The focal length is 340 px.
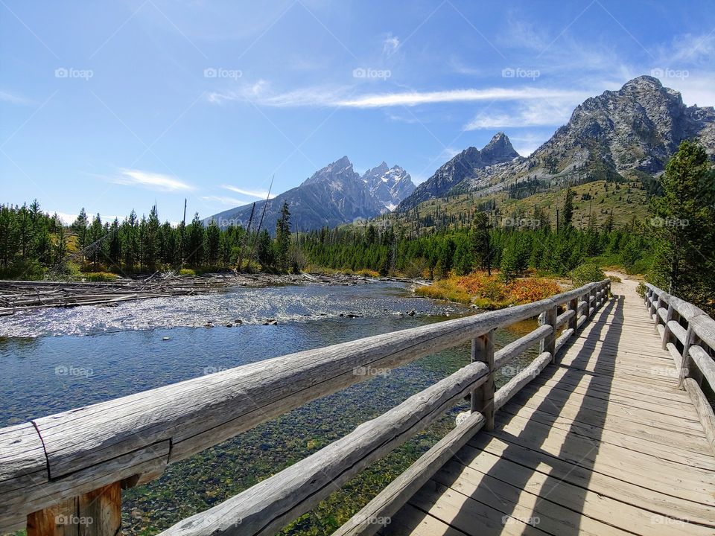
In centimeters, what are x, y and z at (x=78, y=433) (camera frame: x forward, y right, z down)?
(113, -93, 55)

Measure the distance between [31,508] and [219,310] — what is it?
23.4 metres

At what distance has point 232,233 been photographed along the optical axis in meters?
72.3

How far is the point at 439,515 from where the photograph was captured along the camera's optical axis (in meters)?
2.74

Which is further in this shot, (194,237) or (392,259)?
(392,259)

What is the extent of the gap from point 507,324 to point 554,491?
213 centimetres

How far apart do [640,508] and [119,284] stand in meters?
39.2

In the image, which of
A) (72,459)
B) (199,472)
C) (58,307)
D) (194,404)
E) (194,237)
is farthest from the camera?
(194,237)

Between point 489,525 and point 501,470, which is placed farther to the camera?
point 501,470

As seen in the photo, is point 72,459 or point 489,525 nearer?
point 72,459

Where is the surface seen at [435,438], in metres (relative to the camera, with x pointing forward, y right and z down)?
(6.98, 1.59, 3.50)

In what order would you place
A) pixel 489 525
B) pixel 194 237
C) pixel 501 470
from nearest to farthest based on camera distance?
pixel 489 525 → pixel 501 470 → pixel 194 237

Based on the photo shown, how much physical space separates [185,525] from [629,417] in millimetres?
5499

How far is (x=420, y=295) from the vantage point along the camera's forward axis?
119 ft

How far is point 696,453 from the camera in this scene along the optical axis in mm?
3699

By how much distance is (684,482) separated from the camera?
10.5 ft

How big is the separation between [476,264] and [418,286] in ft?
50.5

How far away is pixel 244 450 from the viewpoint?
6695 millimetres

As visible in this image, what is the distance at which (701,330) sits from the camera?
4.32 metres

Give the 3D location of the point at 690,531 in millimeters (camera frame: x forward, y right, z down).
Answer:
(2596, 2530, 2003)

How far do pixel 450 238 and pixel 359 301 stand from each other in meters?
53.2

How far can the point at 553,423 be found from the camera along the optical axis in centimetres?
442

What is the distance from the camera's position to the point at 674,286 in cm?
2370
